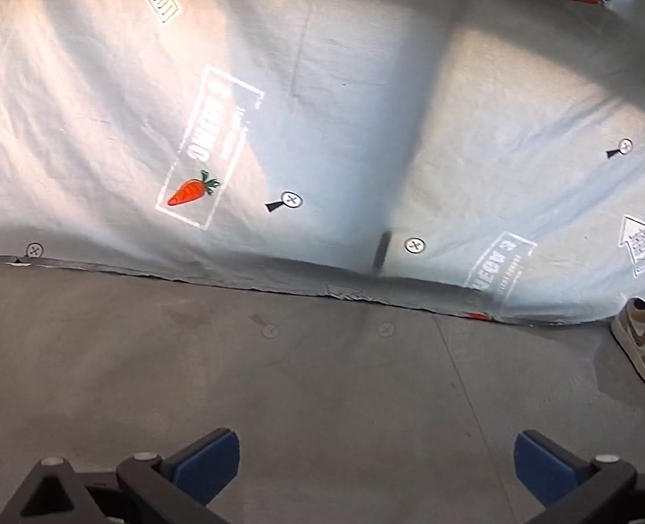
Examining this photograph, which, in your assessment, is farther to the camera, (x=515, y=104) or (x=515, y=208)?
(x=515, y=208)

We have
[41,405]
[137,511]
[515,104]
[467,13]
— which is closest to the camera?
[137,511]

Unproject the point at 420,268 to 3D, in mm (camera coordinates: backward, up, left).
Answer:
(-643, -8, -147)

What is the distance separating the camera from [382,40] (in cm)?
47.2

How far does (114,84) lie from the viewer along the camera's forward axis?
48.6cm

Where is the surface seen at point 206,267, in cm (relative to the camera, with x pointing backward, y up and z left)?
(-58.8, -0.4, 16.1)

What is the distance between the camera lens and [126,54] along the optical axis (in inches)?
18.45

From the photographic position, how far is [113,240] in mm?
569

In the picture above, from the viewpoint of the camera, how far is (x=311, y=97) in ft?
1.643

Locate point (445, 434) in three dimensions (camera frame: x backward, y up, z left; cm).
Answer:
(-40.8, -17.7, -12.6)

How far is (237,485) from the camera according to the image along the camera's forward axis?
319 millimetres

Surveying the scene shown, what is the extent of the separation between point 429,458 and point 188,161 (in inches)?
18.37

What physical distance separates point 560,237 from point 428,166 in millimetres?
260

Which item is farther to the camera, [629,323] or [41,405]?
[629,323]

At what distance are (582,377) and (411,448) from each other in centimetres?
33.7

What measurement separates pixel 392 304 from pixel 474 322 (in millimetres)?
130

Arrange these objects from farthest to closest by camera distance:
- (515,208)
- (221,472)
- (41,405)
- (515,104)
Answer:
(515,208) > (515,104) > (41,405) > (221,472)

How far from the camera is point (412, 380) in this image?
1.557ft

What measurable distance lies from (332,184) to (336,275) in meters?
0.140

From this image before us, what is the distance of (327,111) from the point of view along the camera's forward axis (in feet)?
1.675

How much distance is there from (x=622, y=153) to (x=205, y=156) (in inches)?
24.10

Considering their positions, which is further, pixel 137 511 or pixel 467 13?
pixel 467 13

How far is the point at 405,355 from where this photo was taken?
51.5 centimetres
